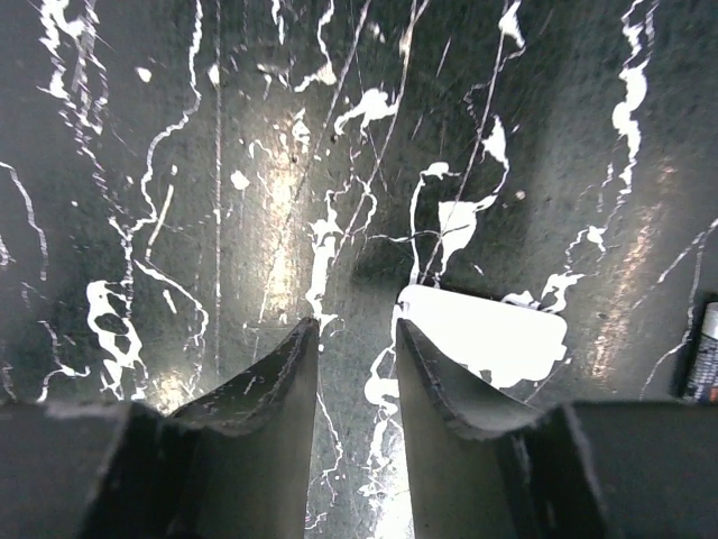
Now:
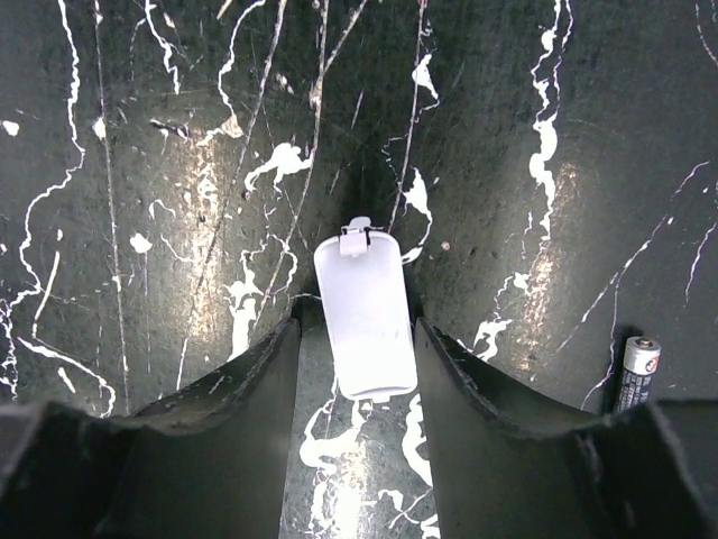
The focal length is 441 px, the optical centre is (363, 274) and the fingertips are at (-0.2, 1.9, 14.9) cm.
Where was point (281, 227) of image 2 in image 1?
[364, 169]
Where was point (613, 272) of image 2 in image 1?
[697, 231]
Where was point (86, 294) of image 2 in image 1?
[192, 225]
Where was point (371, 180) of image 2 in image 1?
[452, 127]
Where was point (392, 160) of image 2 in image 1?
[473, 107]
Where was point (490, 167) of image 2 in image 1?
[571, 117]
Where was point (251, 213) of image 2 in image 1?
[338, 156]
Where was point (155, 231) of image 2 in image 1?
[253, 170]
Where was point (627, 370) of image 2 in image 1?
[706, 335]
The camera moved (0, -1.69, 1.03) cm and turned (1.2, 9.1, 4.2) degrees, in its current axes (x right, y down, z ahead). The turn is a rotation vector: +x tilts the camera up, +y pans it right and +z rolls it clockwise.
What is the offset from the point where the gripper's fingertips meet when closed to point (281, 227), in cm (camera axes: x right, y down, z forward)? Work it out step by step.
In image 1: (364, 169)
Lens distortion: small
With the camera's turn undone = (364, 169) rotated by (-1.2, -9.1, -4.2) degrees = (286, 180)
Shift in y = 180 − 227 = -47 px
Pixels from centre = 180 − 274 = -94 px
Depth = (focal length × move down − pixels from centre × move ahead) / shift = (441 × (-1.69) − (-94) × 1.03) / (-47) = (-745.29 − (-96.82)) / (-47) = -648.47 / (-47) = 13.8 cm
Right of the camera = (x − centre x) × depth / focal length = (281 − 363) × 13.8 / 441 = -2.6 cm
Down from the camera = (y − centre y) × depth / focal length = (227 − 274) × 13.8 / 441 = -1.5 cm
From the fingertips = (right, down, depth) − fingertips = (-2.6, -1.5, 13.8) − (-0.2, 1.9, 14.9) = (-2.4, -3.4, -1.1) cm
If I closed now, would that point be between the fingertips? no
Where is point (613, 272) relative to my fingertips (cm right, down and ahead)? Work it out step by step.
In image 1: (697, 231)
Lens distortion: small
With the camera's turn undone = (697, 231) rotated by (-1.2, -9.1, -4.2) degrees = (594, 224)
Shift in y = 224 − 272 = -48 px
Pixels from centre = 224 − 274 = -50 px
Depth = (focal length × move down − pixels from centre × move ahead) / shift = (441 × (-1.69) − (-50) × 1.03) / (-48) = (-745.29 − (-51.5)) / (-48) = -693.79 / (-48) = 14.5 cm
Right of the camera = (x − centre x) × depth / focal length = (613 − 363) × 14.5 / 441 = 8.2 cm
Down from the camera = (y − centre y) × depth / focal length = (272 − 274) × 14.5 / 441 = -0.1 cm
From the fingertips = (right, down, depth) − fingertips = (8.2, -0.1, 14.5) − (-0.2, 1.9, 14.9) = (8.4, -2.0, -0.4) cm
If I closed now, would that point be between the fingertips? no
